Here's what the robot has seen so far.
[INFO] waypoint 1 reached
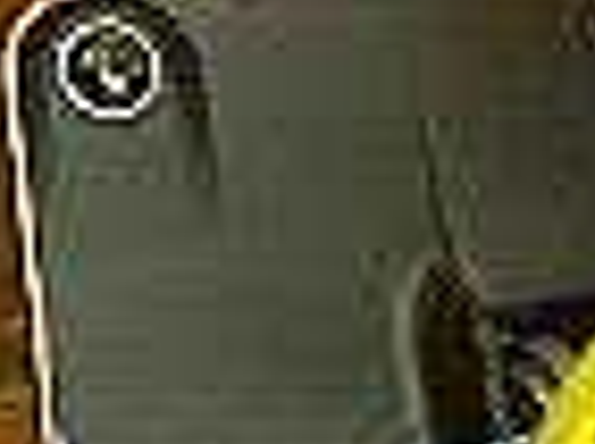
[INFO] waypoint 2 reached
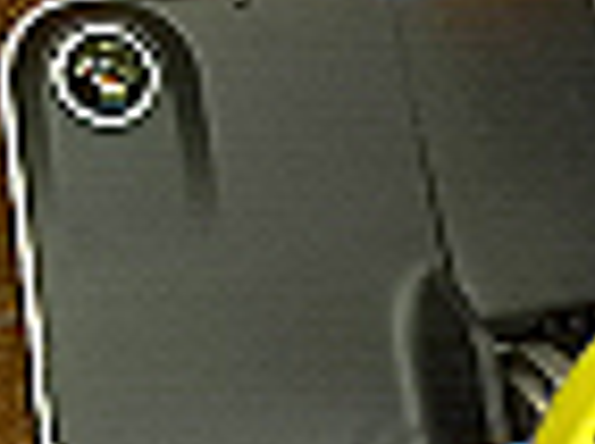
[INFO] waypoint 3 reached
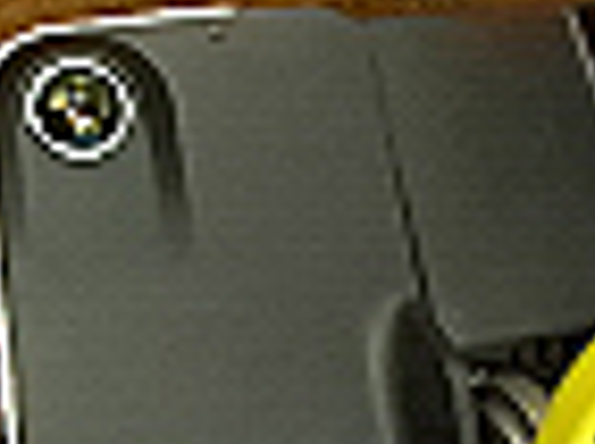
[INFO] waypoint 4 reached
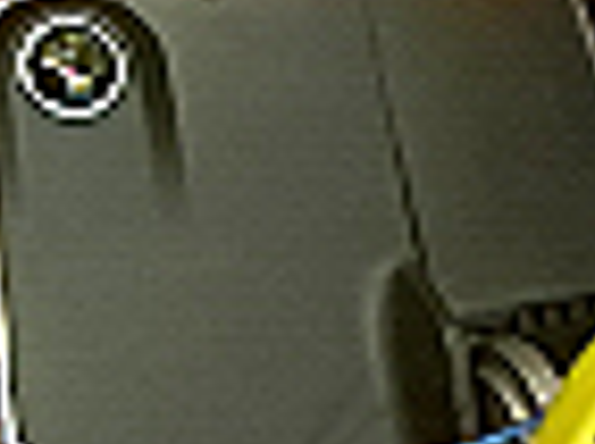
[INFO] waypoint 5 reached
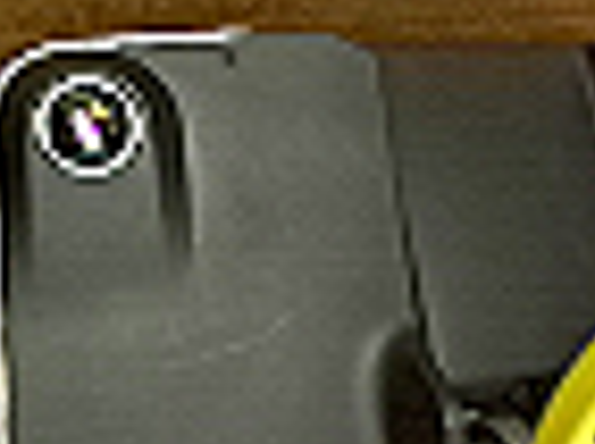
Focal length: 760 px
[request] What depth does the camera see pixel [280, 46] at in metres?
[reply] 0.48 metres
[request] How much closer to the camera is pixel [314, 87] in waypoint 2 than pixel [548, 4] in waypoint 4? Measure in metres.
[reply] 0.09 metres
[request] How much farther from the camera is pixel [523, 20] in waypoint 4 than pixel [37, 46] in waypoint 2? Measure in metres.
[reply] 0.11 metres
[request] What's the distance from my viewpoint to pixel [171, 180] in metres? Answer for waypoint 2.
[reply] 0.43 metres
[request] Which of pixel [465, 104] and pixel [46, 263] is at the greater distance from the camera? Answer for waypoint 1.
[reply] pixel [465, 104]
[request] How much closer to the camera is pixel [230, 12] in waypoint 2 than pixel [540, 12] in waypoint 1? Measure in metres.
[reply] 0.07 metres
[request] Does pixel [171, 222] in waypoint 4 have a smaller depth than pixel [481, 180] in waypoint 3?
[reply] yes
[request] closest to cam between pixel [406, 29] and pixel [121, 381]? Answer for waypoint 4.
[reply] pixel [121, 381]
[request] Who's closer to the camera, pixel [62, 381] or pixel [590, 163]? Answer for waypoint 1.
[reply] pixel [62, 381]
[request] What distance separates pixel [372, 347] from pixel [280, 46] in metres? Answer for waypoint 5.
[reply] 0.19 metres
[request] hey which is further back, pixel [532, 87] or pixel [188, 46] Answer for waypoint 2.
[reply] pixel [532, 87]
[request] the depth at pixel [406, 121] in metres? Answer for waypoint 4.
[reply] 0.50 metres
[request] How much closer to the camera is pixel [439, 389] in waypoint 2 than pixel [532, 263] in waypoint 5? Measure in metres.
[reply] 0.09 metres
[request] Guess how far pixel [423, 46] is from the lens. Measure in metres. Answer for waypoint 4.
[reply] 0.52 metres
